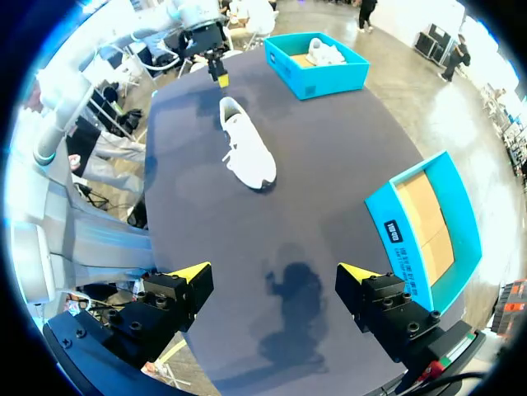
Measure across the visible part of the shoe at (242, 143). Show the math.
Physical size ≈ 9.1 cm
Opposite edges: (227, 153), (258, 134)
Apparent size = √((258 − 227)² + (153 − 134)²) = 36 px
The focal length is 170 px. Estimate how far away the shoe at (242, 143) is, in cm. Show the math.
Depth = focal length × physical size / apparent size = 170 × 9.1 / 36 = 43.0 cm
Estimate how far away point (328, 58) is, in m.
0.497
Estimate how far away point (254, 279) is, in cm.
40.0
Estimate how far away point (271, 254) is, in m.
0.414
